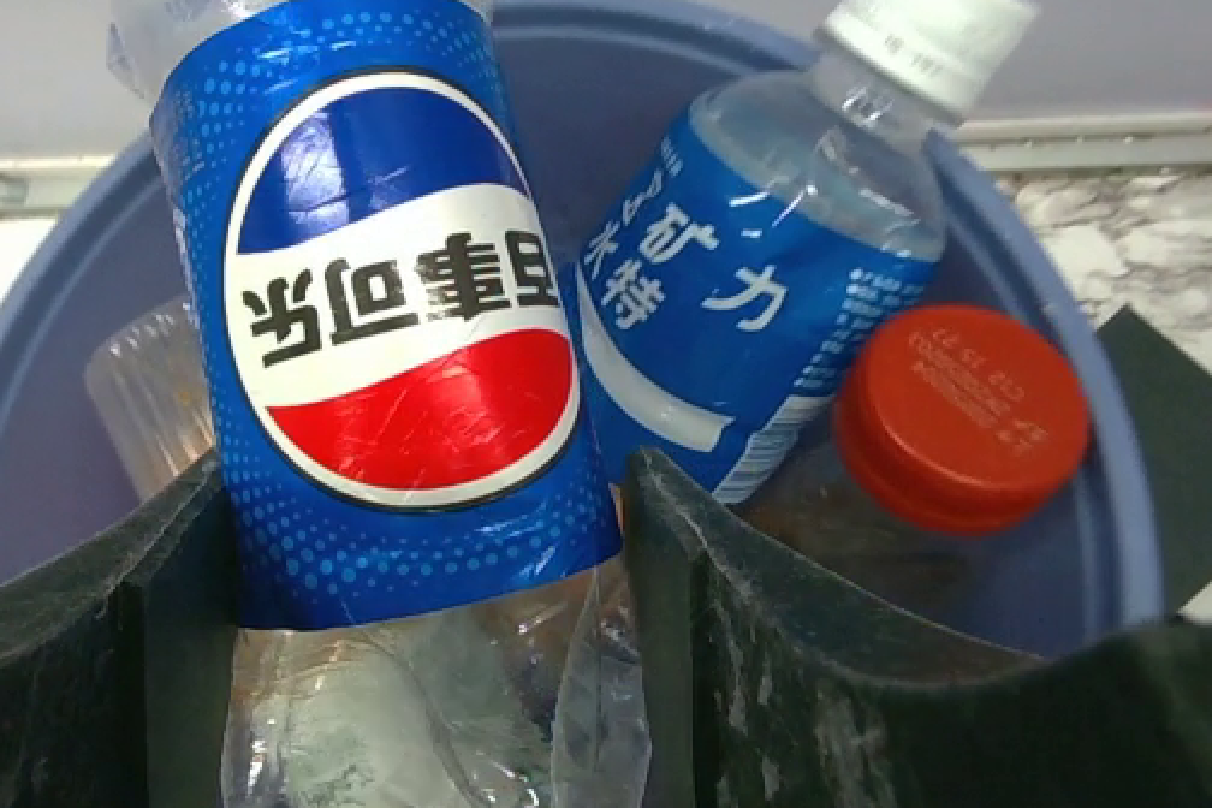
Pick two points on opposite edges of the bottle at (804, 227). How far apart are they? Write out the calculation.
Real size ≈ 5.4 cm
Endpoints: (679, 121), (899, 307)
Size in the image = √((899 − 679)² + (307 − 121)²) = 288 px
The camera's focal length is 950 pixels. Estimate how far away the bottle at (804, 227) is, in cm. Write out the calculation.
Distance = focal length × real size ÷ size in the image = 950 × 5.4 ÷ 288 = 17.8 cm
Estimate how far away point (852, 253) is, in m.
0.171
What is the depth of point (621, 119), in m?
0.239
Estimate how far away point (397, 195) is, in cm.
12.1
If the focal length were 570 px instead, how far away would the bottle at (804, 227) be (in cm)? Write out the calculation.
Distance = focal length × real size ÷ size in the image = 570 × 5.4 ÷ 288 = 10.7 cm
